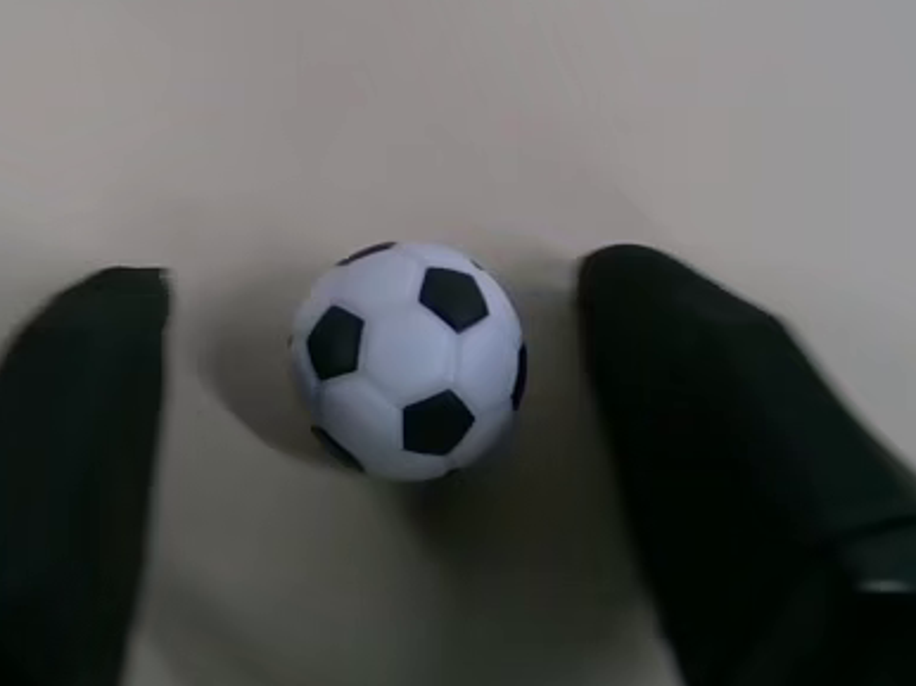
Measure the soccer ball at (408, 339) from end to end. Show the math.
Physical span ≈ 2.2 cm
Endpoints: (408, 243), (408, 480)
Span in the image = 480 - 243 = 237 px
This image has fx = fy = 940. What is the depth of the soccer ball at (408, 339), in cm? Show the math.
Distance = focal length · physical span / span in the image = 940 · 2.2 / 237 = 8.7 cm
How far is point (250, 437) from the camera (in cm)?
9.5
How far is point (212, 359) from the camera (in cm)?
9.9
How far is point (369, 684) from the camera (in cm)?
8.3
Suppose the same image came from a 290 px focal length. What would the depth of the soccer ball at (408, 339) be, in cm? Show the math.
Distance = focal length · physical span / span in the image = 290 · 2.2 / 237 = 2.7 cm
